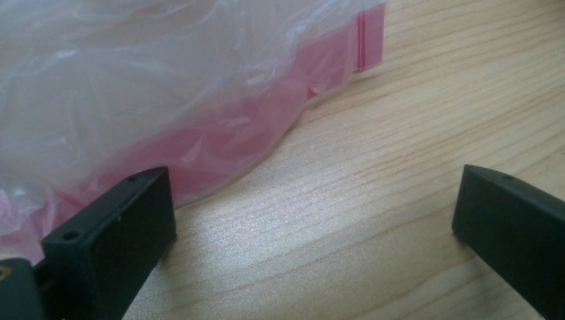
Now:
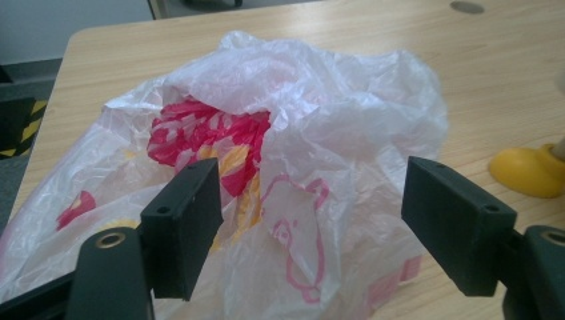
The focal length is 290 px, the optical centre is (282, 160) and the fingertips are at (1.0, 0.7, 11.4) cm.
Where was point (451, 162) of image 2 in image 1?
out of view
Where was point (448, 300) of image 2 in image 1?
[420, 88]
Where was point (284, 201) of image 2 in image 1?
out of view
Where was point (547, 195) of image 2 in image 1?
out of view
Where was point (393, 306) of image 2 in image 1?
[347, 97]
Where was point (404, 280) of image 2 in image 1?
[363, 68]
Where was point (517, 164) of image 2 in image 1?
out of view
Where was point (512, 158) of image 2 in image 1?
out of view
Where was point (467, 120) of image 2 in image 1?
out of view
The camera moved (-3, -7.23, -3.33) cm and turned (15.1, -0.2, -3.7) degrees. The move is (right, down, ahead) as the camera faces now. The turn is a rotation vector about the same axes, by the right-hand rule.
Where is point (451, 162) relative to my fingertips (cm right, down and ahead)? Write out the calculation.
Same point in image 1: out of view, so can't triangulate
Depth by eye ≈ 22.8 cm
Right of the camera = (x - centre x) · depth / focal length = (451 - 282) · 22.8 / 290 = 13.3 cm
Down from the camera = (y - centre y) · depth / focal length = (162 - 160) · 22.8 / 290 = 0.2 cm
Offset = (right, down, depth) - fingertips = (13.3, 0.2, 22.8) - (1.0, 0.7, 11.4) = (12.3, -0.5, 11.4) cm
Between the fingers? no
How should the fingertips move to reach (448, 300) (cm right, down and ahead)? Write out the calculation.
Same point in image 1: (420, 88)
Lens distortion: small
With the camera's turn undone = (420, 88) rotated by (-15.1, 0.2, 3.7) degrees = (420, 175)
Parallax in y = 175 - 300 = -125 px
Pixels from centre = 175 - 160 = 15 px
Depth = (focal length · move down - pixels from centre · move ahead) / parallax = (290 · (-7.23) - 15 · (-3.33)) / (-125) = (-2096.7 - (-49.95)) / (-125) = -2046.75 / (-125) = 16.4 cm
Right of the camera = (x - centre x) · depth / focal length = (448 - 282) · 16.4 / 290 = 9.4 cm
Down from the camera = (y - centre y) · depth / focal length = (300 - 160) · 16.4 / 290 = 7.9 cm
Offset = (right, down, depth) - fingertips = (9.4, 7.9, 16.4) - (1.0, 0.7, 11.4) = (8.4, 7.2, 5.0) cm
Between the fingers? no
